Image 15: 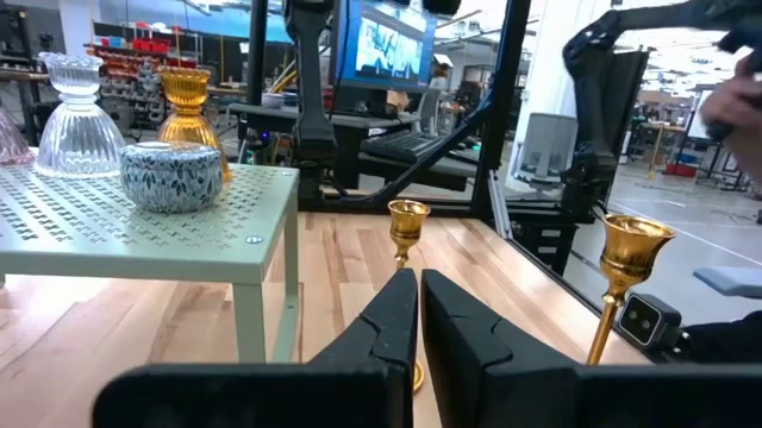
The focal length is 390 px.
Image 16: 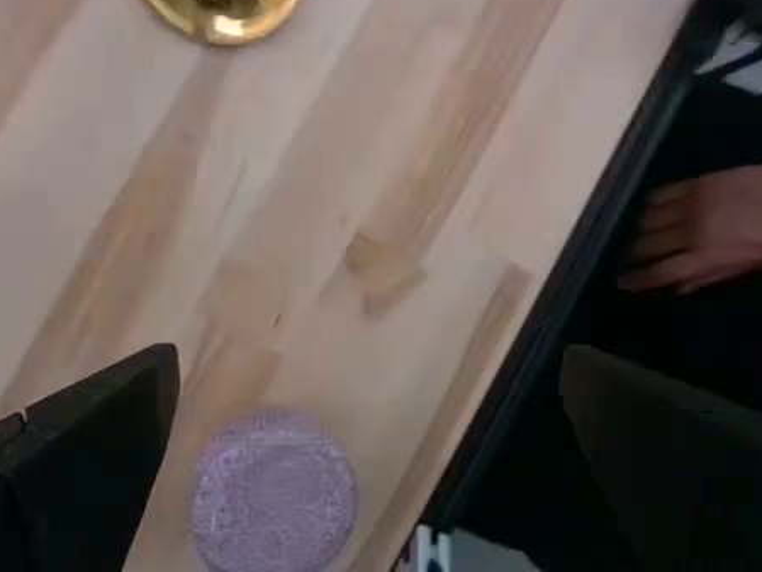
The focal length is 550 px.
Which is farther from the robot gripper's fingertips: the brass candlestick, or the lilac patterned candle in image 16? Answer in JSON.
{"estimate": "brass candlestick"}
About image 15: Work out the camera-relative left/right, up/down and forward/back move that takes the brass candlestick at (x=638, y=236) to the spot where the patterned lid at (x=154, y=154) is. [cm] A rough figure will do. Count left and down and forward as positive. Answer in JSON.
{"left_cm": 27, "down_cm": -5, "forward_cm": 6}
